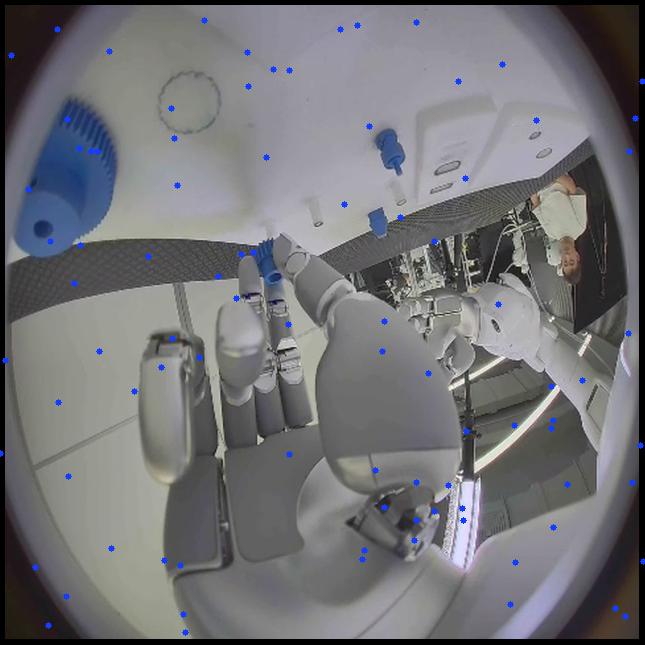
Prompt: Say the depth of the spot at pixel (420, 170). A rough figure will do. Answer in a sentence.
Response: Looking through the camera, the spot at pixel (420, 170) is about 11 cm away.

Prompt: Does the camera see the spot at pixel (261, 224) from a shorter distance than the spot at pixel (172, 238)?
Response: No.

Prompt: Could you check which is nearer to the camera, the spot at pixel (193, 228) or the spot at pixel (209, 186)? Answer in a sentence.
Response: From the camera's viewpoint, the closer of the spot at pixel (193, 228) and the spot at pixel (209, 186) is the spot at pixel (209, 186).

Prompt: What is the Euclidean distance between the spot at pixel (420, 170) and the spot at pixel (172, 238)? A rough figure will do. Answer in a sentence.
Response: The actual distance between the spot at pixel (420, 170) and the spot at pixel (172, 238) is close to 20 cm.

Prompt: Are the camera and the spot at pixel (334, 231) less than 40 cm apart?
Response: Yes.

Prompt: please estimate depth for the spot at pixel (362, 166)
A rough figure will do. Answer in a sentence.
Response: The distance from the camera to the spot at pixel (362, 166) is 11 cm.

